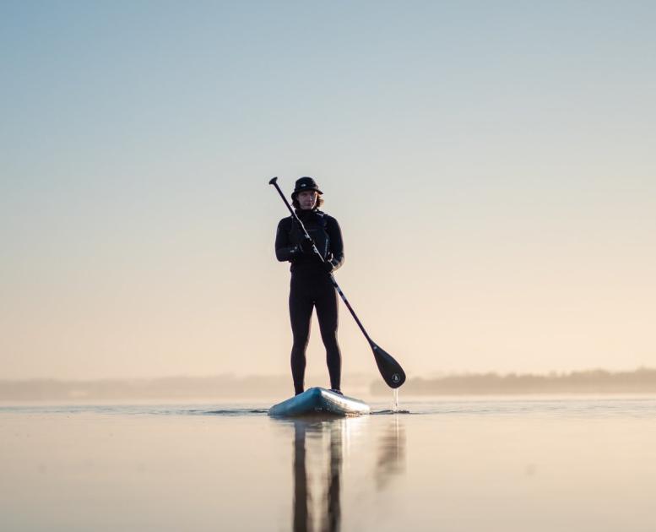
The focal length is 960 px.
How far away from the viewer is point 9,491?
4113 millimetres

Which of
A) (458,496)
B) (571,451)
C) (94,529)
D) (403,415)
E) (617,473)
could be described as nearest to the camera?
(94,529)

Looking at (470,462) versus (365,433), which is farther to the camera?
(365,433)

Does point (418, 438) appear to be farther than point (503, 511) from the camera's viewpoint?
Yes

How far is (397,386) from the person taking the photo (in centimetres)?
1306

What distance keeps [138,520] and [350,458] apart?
7.04 feet

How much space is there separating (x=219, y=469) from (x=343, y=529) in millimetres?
1953

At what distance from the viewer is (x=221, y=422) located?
975 centimetres

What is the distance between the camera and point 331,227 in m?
12.3

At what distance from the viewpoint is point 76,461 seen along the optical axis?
18.0ft

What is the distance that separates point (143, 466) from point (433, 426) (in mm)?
4023

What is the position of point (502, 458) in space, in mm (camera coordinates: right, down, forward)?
(968, 1064, 5316)

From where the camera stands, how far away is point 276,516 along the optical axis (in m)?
3.27

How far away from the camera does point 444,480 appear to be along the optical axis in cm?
428

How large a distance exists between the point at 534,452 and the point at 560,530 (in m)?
2.75

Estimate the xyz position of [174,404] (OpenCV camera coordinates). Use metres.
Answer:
(-2.75, 2.49, 17.20)

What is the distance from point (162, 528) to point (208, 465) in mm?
1946

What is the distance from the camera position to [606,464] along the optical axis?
4.99 m

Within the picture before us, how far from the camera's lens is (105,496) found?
3.87m

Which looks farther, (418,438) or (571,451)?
(418,438)

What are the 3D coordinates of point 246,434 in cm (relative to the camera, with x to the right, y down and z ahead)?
(-65, 133, 760)

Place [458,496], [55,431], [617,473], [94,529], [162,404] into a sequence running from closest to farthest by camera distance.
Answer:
[94,529] → [458,496] → [617,473] → [55,431] → [162,404]

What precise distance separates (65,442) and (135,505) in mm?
3631
